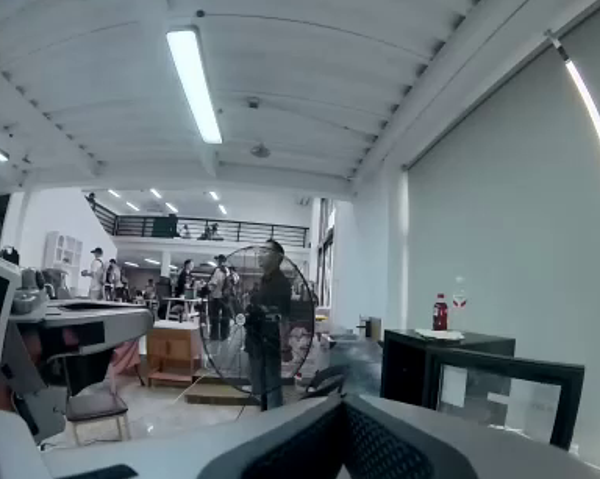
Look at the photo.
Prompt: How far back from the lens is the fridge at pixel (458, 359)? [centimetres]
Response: Roughly 44.2 cm from the viewpoint.

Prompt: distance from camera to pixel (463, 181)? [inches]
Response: 58.2 in, roughly.

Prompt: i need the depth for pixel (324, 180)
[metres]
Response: Somewhere near 3.611 m.

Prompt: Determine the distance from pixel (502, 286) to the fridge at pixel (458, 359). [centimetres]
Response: About 93.8 cm.

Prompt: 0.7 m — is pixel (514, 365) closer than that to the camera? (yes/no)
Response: Yes

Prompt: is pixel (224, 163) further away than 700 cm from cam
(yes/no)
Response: No

